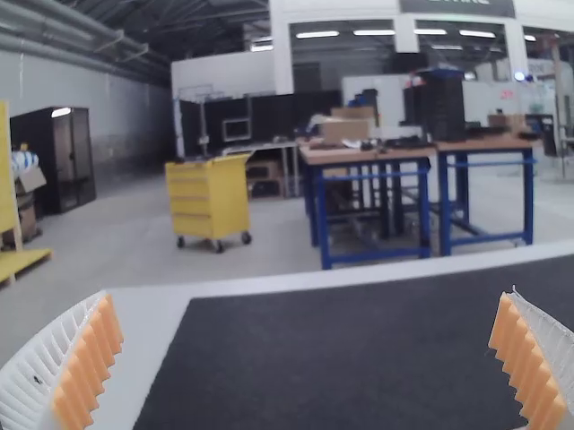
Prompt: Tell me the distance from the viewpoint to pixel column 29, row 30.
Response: I'd say 584.8 centimetres.

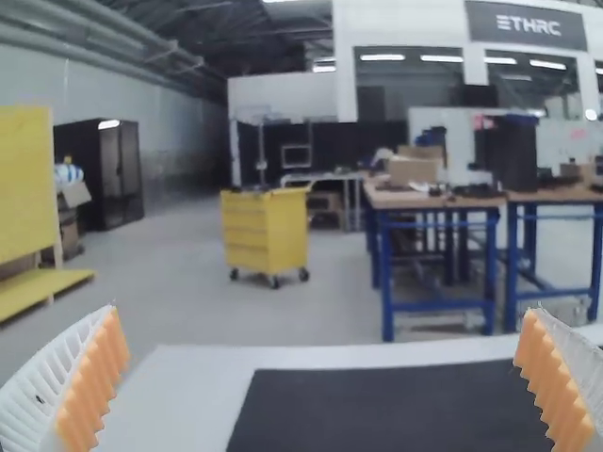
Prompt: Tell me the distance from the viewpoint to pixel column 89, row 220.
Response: I'd say 760.6 centimetres.

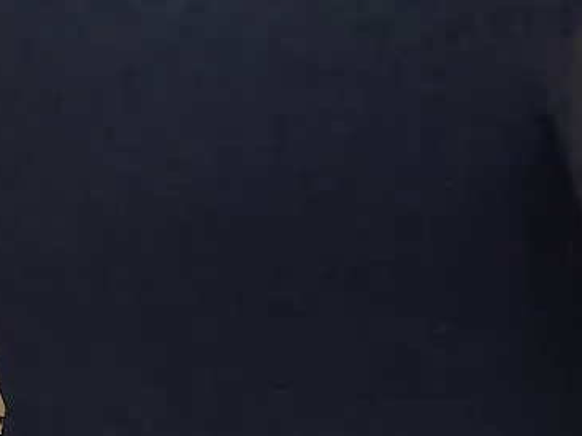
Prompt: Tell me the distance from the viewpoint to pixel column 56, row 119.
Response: I'd say 23.8 centimetres.

